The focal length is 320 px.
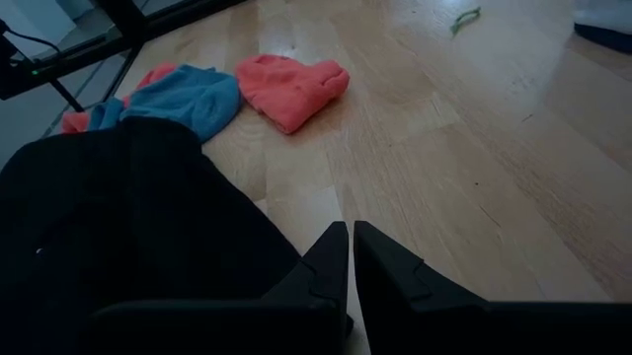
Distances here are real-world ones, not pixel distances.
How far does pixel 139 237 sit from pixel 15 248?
0.046 m

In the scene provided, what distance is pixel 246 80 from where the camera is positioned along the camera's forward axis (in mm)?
284

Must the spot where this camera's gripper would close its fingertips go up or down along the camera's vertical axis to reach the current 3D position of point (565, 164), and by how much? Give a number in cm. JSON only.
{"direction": "up", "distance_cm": 2.6}

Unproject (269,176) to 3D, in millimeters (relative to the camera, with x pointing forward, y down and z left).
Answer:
(214, -2, 32)

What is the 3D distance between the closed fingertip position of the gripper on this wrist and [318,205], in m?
0.076

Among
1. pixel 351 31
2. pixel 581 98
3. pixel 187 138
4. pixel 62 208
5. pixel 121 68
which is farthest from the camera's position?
pixel 121 68

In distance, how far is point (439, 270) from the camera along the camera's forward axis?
0.139 m

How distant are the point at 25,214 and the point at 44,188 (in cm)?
2.2

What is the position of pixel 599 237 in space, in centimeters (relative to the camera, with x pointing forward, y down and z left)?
(12.9, 2.4, -11.5)

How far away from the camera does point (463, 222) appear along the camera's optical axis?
15.1cm

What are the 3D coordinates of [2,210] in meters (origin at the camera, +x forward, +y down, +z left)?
(0.156, 0.015, 0.154)

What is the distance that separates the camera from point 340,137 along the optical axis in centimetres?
21.9

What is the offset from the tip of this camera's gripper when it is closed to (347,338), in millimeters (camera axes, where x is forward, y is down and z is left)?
(21, 47, -2)

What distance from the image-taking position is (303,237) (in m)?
0.173

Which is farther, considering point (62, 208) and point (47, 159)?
point (47, 159)

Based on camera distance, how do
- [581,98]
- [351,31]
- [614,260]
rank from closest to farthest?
[614,260]
[581,98]
[351,31]

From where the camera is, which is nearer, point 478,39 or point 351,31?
point 478,39

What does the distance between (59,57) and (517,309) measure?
72.4 centimetres

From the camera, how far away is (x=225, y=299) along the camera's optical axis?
131mm

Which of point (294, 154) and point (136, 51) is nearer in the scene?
point (294, 154)

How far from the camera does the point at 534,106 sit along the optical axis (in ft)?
0.605

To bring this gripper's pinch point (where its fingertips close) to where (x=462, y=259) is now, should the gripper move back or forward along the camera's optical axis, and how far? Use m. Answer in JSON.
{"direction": "forward", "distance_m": 0.030}

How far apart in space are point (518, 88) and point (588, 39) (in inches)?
2.52

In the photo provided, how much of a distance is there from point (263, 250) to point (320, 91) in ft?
0.416

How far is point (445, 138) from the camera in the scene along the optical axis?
189 mm

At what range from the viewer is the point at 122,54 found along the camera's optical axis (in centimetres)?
52.6

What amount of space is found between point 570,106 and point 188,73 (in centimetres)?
29.8
